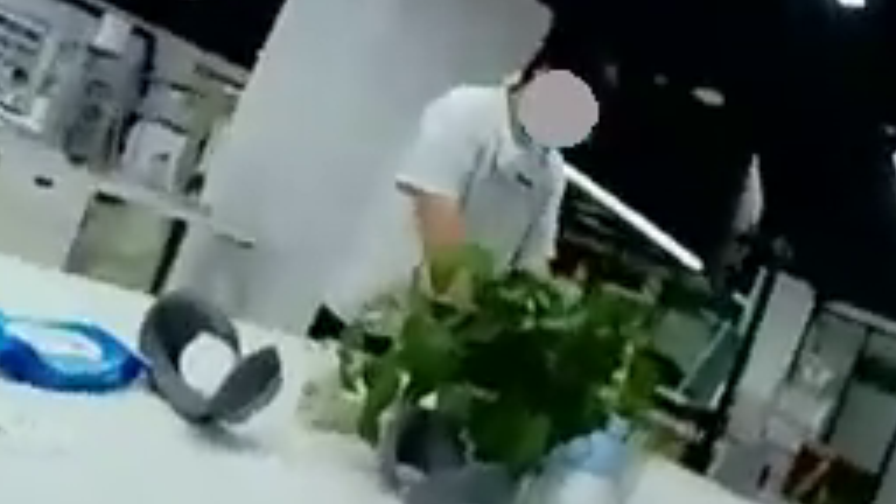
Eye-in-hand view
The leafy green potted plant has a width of 0.324 metres.
